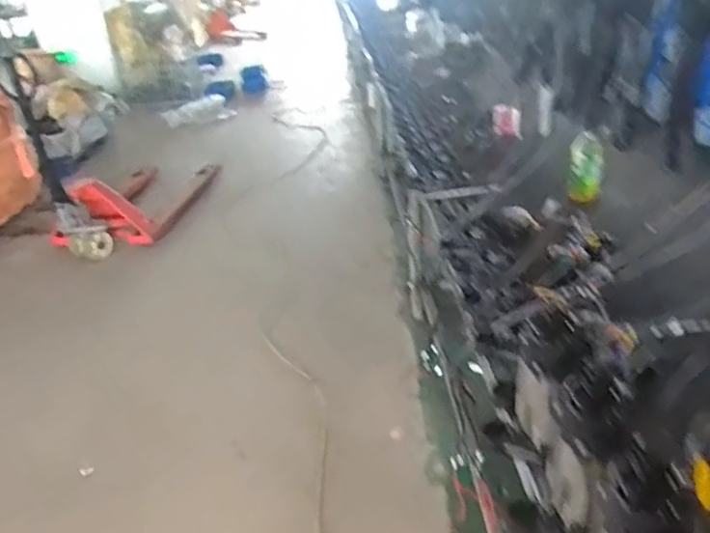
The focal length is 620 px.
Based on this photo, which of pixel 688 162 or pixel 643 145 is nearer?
pixel 688 162

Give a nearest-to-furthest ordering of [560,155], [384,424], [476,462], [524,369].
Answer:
[524,369] → [476,462] → [560,155] → [384,424]

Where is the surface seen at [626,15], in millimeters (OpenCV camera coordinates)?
(528, -487, 1204)

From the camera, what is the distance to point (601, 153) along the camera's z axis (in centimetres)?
180.2

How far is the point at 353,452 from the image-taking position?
2340mm

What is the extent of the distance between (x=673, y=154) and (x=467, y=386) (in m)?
0.694

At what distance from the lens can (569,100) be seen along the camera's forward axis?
160.9cm

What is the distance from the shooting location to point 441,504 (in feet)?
6.756

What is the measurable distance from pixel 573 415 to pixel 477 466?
71.7cm

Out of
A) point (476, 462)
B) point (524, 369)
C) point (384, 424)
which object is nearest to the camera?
point (524, 369)

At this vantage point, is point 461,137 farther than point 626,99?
Yes

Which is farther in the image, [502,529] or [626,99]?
[502,529]

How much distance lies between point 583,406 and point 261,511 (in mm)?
1791

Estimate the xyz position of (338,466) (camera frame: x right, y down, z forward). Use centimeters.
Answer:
(-6.3, 75.3, 232.7)

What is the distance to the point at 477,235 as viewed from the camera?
164.4 centimetres

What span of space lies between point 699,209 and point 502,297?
0.421 m

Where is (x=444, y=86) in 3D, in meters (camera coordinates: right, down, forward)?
(0.399, -0.804, 2.767)

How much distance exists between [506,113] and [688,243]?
139.4cm

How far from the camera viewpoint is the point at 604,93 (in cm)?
131.6

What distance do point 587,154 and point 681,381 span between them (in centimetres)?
79.3

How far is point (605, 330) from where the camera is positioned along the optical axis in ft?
3.813

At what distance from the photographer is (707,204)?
40.56 inches

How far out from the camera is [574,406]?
0.811 m
